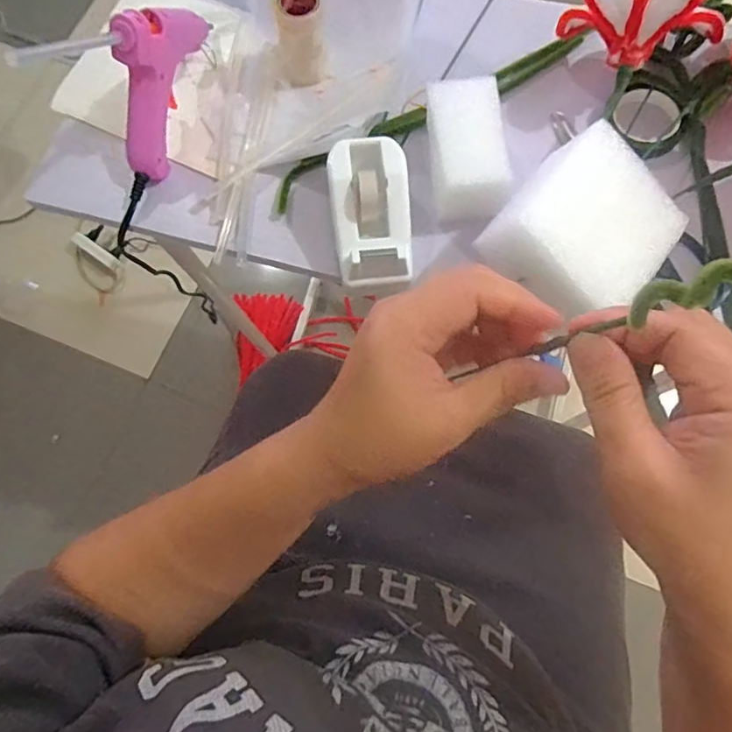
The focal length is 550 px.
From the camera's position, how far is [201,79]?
0.43 m

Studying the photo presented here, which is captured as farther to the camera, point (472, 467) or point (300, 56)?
point (472, 467)

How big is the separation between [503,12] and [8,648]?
1.756ft

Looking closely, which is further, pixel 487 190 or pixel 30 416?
pixel 30 416

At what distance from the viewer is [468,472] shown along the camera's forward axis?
53.3 cm

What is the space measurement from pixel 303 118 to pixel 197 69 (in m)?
0.10

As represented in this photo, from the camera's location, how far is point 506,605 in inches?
19.52

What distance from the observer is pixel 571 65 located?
0.42m

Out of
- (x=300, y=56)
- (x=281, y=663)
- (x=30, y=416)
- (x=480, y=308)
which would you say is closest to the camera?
(x=480, y=308)

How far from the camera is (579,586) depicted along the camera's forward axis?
0.49 m

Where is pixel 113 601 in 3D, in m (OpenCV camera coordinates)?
(-0.128, 0.119, 0.295)

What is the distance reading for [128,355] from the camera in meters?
1.19

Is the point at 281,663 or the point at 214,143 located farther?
the point at 214,143

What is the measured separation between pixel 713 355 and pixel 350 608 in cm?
25.3

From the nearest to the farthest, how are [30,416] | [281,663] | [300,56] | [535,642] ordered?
[281,663]
[300,56]
[535,642]
[30,416]

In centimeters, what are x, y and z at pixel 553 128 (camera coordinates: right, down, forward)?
(14.6, -18.4, 41.2)

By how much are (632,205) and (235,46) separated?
13.16 inches

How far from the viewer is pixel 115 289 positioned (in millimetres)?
1135

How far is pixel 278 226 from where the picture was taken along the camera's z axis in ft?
1.34

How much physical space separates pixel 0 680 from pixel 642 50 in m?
0.50

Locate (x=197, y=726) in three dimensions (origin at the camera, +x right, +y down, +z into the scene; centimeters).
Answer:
(-6.6, 14.1, 23.0)

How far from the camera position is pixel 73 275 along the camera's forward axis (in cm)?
114.4

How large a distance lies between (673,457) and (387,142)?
0.892 ft
